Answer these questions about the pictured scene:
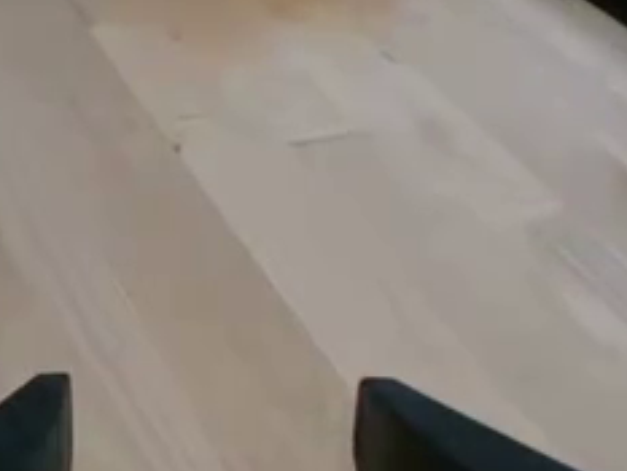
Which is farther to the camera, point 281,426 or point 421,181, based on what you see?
point 421,181

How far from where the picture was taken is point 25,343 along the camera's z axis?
23.4 centimetres

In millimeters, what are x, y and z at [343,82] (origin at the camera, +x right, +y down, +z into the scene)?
(11, -67, 394)

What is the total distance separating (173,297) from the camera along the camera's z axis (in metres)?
0.265

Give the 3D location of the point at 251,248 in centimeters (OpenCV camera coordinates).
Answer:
(-2.1, 0.4, 29.2)

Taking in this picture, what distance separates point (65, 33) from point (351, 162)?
0.442ft

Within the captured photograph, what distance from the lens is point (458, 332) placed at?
0.289m

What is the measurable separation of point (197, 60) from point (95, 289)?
15.1cm

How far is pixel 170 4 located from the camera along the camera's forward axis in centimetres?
40.8

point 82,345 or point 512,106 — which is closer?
point 82,345

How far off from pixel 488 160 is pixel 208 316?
0.524 ft

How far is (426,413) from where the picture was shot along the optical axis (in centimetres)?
9.6

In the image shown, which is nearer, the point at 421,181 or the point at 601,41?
the point at 421,181

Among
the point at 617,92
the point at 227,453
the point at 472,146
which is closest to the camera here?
the point at 227,453

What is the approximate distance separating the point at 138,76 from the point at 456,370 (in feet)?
0.571

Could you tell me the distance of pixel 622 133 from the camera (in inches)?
16.66

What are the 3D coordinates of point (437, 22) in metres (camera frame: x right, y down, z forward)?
(0.059, -0.107, 0.464)

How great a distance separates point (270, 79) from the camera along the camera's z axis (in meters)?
0.380

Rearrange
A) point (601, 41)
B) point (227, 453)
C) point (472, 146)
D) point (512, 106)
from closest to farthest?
1. point (227, 453)
2. point (472, 146)
3. point (512, 106)
4. point (601, 41)

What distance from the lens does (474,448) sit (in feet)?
0.287

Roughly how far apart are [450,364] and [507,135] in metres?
0.148

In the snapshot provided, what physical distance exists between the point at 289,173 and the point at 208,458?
0.443 ft

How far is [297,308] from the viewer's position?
0.908 feet
